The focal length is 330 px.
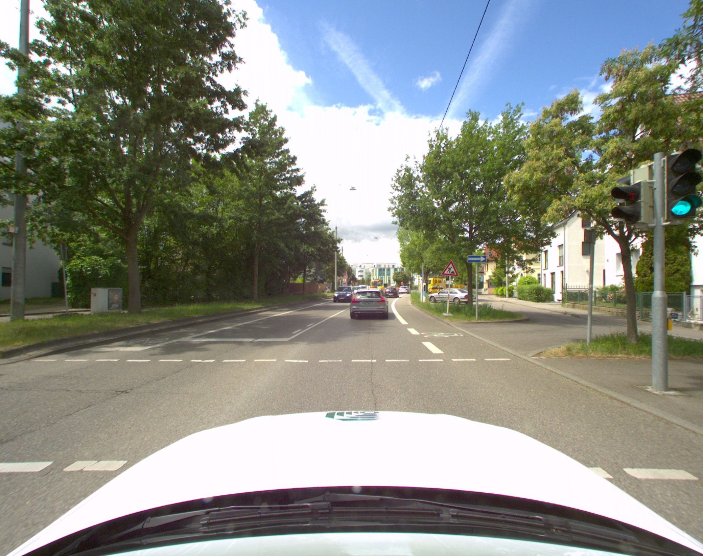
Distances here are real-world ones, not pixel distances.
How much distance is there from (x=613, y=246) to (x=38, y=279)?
43.6 m

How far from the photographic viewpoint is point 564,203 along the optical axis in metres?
7.04

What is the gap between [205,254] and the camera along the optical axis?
2420cm

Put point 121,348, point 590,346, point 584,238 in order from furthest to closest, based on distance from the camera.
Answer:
point 121,348
point 584,238
point 590,346

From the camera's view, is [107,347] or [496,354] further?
[107,347]

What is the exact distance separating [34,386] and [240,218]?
1729 cm

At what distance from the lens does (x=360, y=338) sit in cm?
978

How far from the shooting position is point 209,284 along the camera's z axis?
27.1 meters

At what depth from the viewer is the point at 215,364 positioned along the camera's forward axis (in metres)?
6.63

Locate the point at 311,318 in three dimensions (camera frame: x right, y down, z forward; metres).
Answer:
(-2.06, 2.03, 16.63)

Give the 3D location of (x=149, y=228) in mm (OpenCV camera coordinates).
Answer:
(-12437, -3008, 20141)

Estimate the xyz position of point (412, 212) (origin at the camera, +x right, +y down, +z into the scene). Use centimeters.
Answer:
(299, -318, 1641)

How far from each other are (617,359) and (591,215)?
301 centimetres

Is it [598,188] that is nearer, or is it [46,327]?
[598,188]

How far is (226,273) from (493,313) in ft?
69.8

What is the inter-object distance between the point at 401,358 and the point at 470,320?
7.91 m

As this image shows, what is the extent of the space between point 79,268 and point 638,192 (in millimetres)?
22841

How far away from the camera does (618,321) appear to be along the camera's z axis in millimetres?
15935

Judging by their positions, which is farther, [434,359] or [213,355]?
[213,355]

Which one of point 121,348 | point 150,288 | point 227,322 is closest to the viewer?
point 121,348

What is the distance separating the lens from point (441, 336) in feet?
33.2

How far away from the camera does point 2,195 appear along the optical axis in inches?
342

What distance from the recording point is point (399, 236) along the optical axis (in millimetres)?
44107
